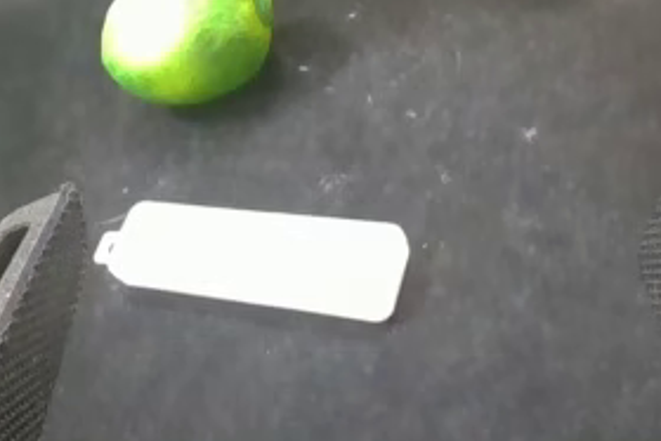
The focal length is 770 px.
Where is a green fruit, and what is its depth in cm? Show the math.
Pixel: (187, 24)
Edges: (105, 30), (270, 30)
Size in the image = 270 - 105 = 165 px
Actual size ≈ 7.4 cm
Distance = focal length * actual size / size in the image = 770 * 7.4 / 165 = 34.5 cm
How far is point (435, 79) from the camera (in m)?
0.34
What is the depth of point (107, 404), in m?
0.31
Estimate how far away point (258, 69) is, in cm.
36.2
